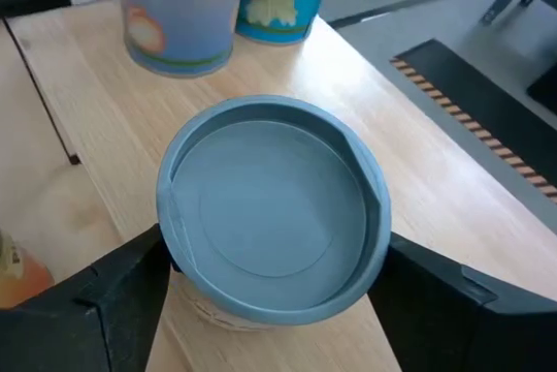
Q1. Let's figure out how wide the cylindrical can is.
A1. 6.2 cm.

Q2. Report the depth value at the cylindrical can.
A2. 9.6 cm.

